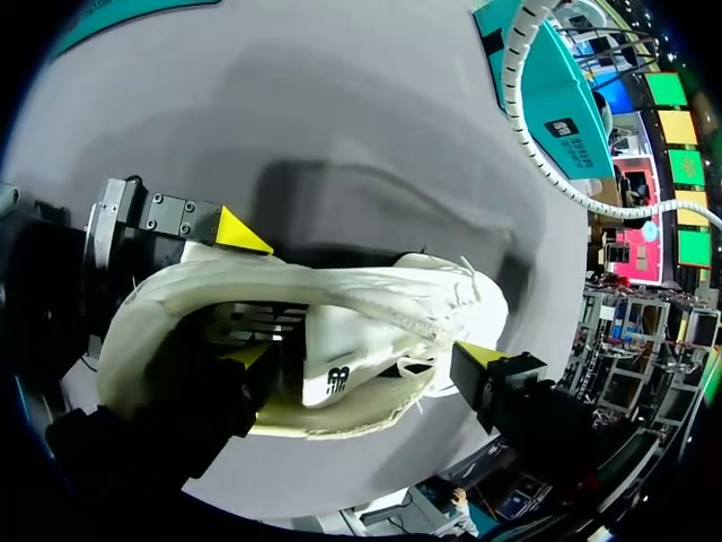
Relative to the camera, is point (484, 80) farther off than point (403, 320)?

yes

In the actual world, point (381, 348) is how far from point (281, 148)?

I'd say 14.9 cm.

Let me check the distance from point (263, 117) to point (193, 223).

Around 9.9 cm.

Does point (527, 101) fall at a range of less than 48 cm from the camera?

yes

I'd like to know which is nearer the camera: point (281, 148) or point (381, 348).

I'd say point (381, 348).

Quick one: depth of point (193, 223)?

Maybe 10.1 cm.

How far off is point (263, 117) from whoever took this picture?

Depth: 14.5 cm.

